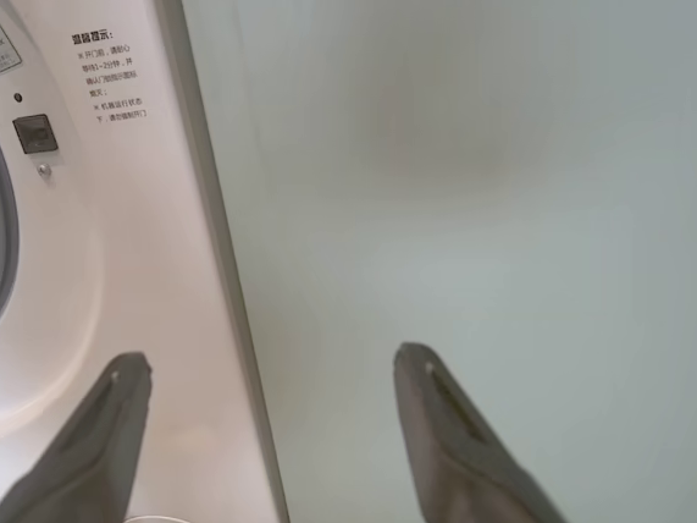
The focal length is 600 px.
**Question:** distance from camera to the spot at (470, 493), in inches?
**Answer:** Approximately 3.0 in.

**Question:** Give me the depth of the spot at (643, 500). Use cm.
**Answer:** Approximately 45.9 cm.

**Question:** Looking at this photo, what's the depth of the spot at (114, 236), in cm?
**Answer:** Approximately 34.5 cm.

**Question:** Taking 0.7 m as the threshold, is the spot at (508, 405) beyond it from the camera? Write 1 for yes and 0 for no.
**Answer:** 0

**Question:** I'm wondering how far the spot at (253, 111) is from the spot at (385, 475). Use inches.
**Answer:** Approximately 11.4 in.

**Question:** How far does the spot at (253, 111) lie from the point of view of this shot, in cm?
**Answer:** Approximately 31.0 cm.

